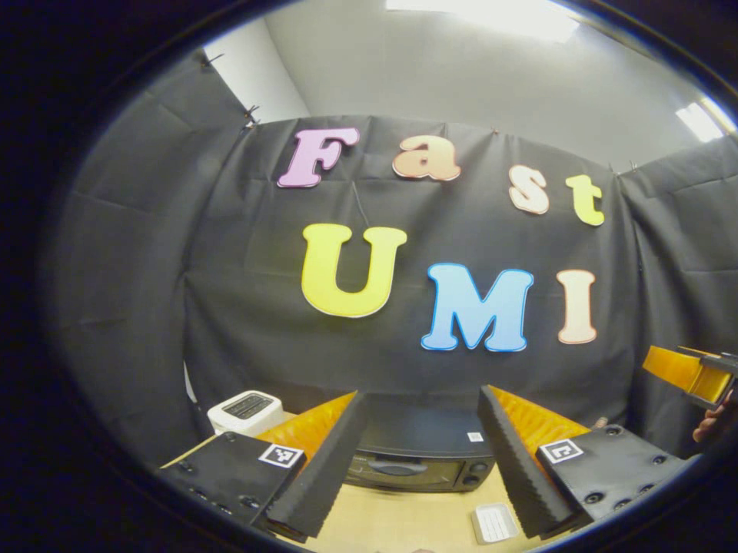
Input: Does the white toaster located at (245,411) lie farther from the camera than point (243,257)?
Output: No.
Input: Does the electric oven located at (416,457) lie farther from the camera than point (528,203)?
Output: No.
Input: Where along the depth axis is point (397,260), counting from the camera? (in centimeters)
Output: Depth: 80.1 centimeters.
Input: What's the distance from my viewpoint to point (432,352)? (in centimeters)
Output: Approximately 74.2 centimeters.
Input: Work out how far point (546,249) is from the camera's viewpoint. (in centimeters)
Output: About 72.2 centimeters from the camera.
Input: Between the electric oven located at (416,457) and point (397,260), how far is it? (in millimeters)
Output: The distance is about 644 millimeters.
